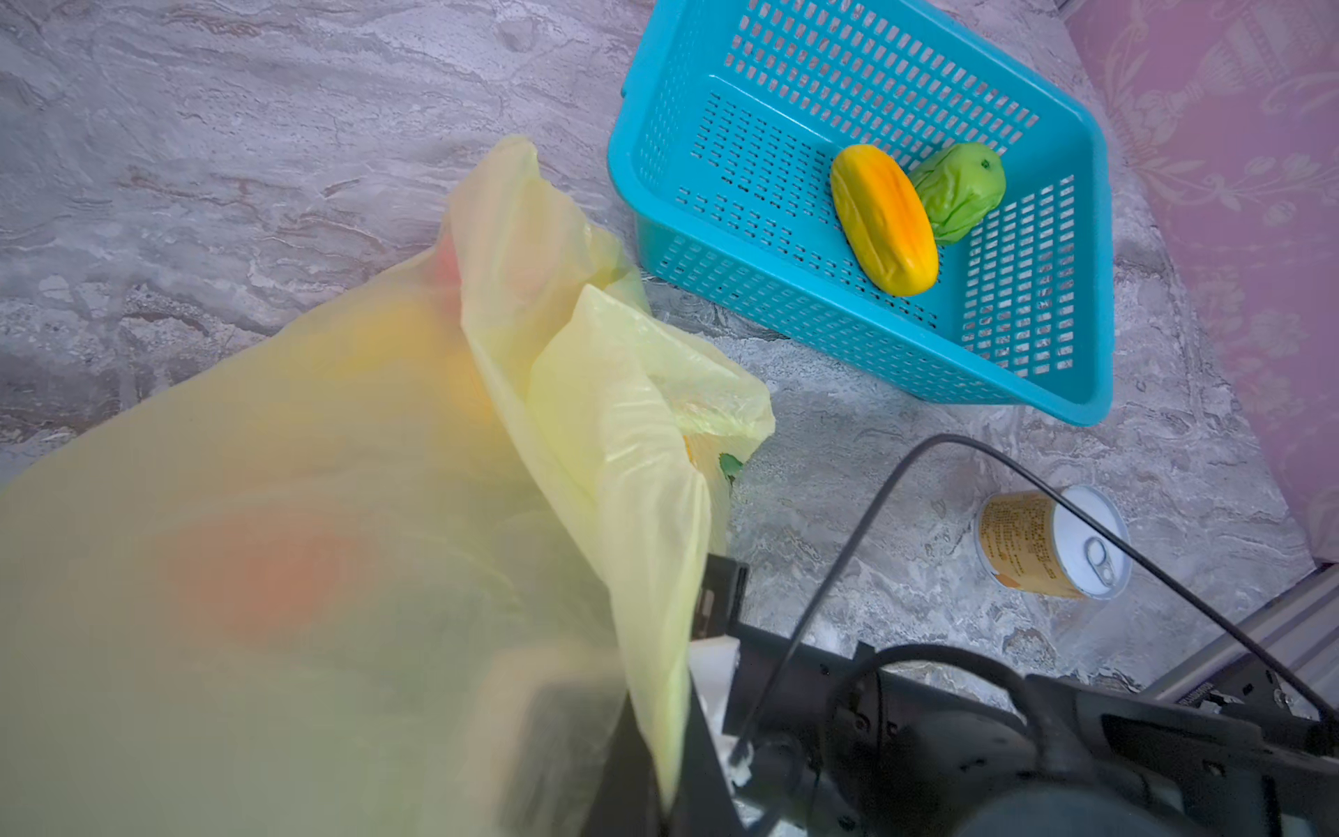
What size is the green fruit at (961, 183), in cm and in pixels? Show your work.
True span ≈ 6.2 cm
Opposite edges: (947, 148), (977, 222)
Apparent span = sqrt((977 - 947)^2 + (222 - 148)^2) = 80 px
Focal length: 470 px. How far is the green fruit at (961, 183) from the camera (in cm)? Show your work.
Depth = focal length * true span / apparent span = 470 * 6.2 / 80 = 36.4 cm
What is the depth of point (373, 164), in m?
0.313
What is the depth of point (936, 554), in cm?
37.0
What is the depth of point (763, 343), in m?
0.369
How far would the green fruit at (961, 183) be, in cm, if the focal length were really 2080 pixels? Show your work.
Depth = focal length * true span / apparent span = 2080 * 6.2 / 80 = 161.2 cm
